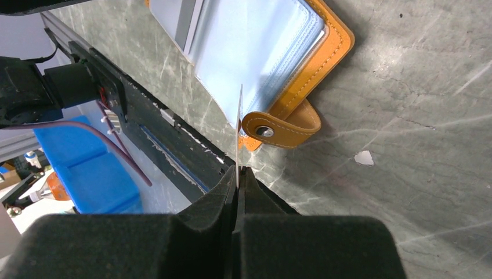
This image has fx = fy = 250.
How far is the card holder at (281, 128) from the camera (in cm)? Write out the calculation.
True size ~ 6.7 cm
Edges: (270, 144), (338, 17)
Size in pixels = sqrt((338 - 270)**2 + (144 - 17)**2) = 144 px
Distance from the camera = focal length * true size / size in pixels = 250 * 6.7 / 144 = 11.6 cm
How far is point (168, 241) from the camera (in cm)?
3.2
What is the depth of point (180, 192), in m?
0.355
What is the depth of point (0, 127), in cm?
33.7
